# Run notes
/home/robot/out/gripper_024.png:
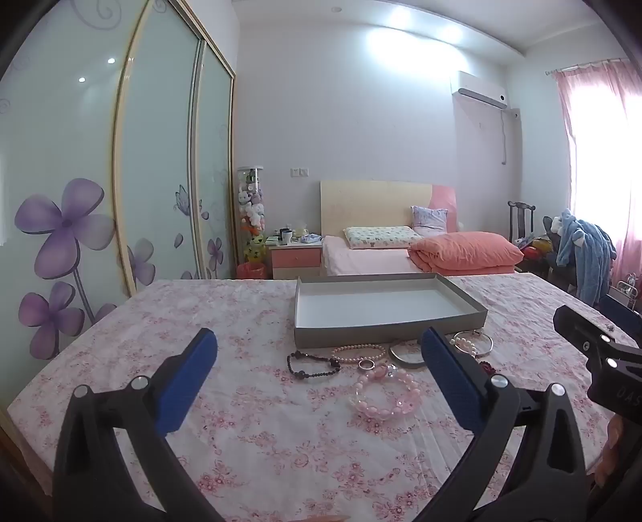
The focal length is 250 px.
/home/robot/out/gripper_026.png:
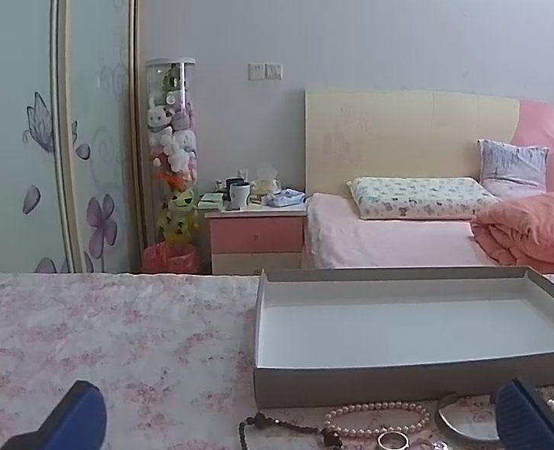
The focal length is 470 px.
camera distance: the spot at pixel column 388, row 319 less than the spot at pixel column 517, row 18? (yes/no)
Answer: yes
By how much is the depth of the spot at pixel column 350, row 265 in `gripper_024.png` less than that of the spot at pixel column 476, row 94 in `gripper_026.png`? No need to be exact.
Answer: 0.7 m
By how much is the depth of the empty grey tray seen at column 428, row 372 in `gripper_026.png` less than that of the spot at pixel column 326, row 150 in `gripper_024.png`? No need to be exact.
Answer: 2.0 m
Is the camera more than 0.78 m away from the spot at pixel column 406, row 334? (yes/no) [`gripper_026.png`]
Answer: no
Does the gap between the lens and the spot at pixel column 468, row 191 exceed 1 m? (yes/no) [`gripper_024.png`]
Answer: yes
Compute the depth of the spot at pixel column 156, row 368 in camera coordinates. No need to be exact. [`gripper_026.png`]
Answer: about 0.4 m
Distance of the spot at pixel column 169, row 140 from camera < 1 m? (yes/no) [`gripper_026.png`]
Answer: no
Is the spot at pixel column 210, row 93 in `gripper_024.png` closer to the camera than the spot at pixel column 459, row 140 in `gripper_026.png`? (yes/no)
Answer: yes
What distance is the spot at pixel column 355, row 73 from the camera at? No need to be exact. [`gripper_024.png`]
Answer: about 2.0 m
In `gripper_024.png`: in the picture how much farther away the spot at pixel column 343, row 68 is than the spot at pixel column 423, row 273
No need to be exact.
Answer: about 1.5 m
